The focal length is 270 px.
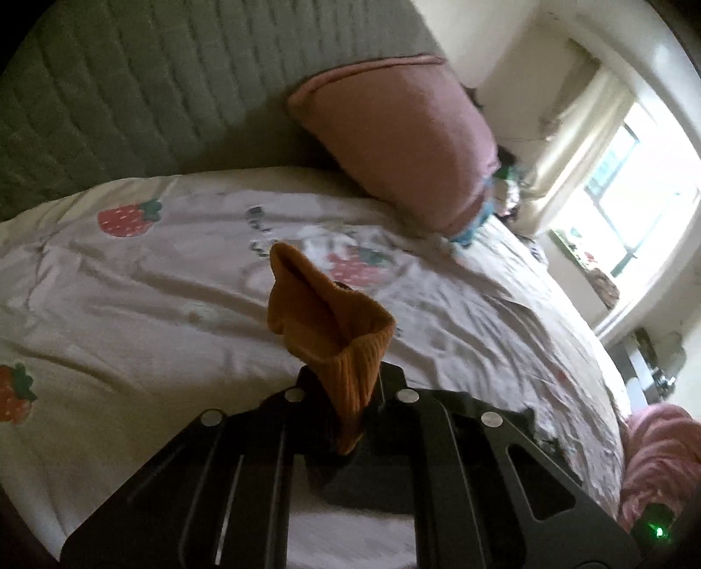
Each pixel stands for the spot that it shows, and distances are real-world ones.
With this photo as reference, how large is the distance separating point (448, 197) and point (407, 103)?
0.717 ft

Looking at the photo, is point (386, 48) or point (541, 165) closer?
point (386, 48)

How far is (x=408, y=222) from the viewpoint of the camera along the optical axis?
55.4 centimetres

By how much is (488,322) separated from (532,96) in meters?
2.68

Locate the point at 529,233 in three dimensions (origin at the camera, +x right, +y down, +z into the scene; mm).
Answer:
(1653, -427, 2077)

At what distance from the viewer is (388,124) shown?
462 mm

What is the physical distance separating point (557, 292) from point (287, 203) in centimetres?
153.7

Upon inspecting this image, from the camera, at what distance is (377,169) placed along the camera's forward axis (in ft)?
1.60

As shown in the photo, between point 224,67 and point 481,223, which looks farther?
point 481,223

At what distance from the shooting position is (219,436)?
5.7cm

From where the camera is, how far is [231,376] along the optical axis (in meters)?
0.20

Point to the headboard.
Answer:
[131,88]

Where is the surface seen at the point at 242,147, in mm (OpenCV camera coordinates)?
(-192, -236, 415)

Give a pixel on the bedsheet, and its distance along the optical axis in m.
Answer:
(131, 307), 0.180 m

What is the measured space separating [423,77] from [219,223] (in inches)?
24.64

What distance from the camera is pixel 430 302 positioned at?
42.6 cm

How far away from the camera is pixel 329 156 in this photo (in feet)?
1.90

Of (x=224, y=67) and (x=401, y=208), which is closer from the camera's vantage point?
(x=224, y=67)

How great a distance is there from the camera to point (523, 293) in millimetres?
799
